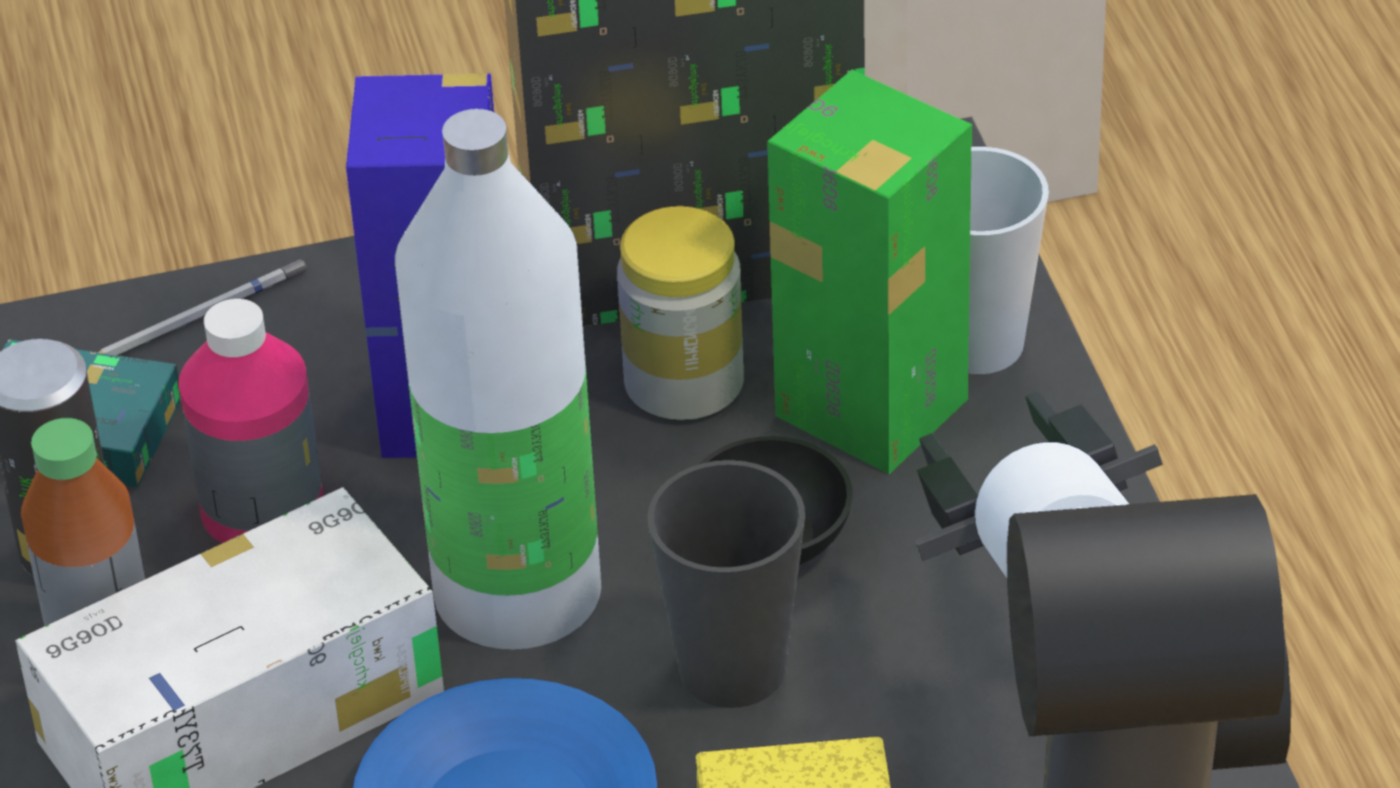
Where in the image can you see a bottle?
(499, 397)

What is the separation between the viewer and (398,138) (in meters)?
2.053

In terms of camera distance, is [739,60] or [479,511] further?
[739,60]

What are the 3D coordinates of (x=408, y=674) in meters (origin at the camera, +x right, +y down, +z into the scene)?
(-0.147, 0.141, 2.028)

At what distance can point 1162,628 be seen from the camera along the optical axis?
145.4cm

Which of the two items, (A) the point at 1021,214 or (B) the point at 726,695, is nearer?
(B) the point at 726,695

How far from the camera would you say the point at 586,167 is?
85.59 inches

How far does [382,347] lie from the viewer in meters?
2.124

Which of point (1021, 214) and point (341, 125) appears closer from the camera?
point (1021, 214)

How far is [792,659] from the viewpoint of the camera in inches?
81.22

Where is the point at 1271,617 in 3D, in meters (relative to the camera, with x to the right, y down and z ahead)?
(0.207, 0.081, 1.455)

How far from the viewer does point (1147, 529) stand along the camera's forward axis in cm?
147.0

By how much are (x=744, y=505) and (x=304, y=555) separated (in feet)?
0.730

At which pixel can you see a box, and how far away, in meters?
(237,658), 1.972 meters

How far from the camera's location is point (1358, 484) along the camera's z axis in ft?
10.451

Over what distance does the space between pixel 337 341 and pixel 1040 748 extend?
48.9 cm

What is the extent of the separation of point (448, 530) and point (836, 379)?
240mm

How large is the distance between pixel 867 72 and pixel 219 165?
0.574 meters

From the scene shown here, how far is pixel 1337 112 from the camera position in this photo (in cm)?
352.1
